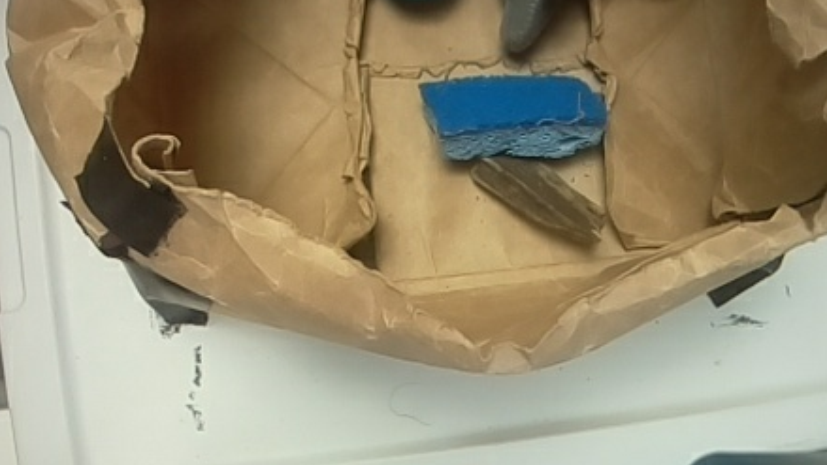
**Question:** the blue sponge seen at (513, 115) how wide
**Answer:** 3.2 centimeters.

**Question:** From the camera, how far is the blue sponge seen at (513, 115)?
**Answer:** 24.3 centimeters.

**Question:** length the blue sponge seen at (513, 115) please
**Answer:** 7.0 centimeters.

